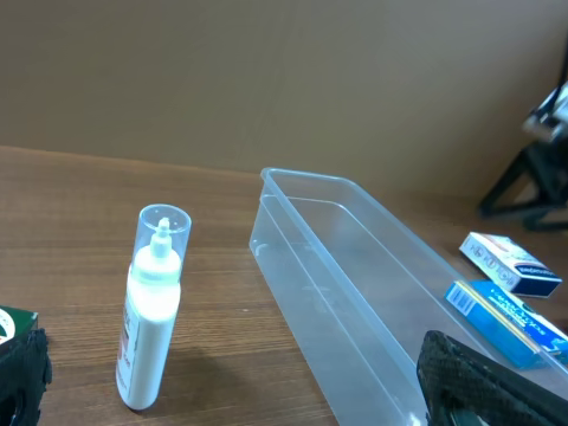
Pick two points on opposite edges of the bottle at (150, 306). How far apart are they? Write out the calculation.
Real size ≈ 2.9 cm
Endpoints: (126, 303), (176, 311)
Apparent size = √((176 − 126)² + (311 − 303)²) = 51 px
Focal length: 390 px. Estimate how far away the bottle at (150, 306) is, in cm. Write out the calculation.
Depth = focal length × real size / apparent size = 390 × 2.9 / 51 = 22.2 cm
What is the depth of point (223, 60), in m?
0.564
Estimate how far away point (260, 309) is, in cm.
38.3
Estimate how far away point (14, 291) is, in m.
0.323
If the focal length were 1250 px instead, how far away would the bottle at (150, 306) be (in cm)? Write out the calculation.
Depth = focal length × real size / apparent size = 1250 × 2.9 / 51 = 71.1 cm
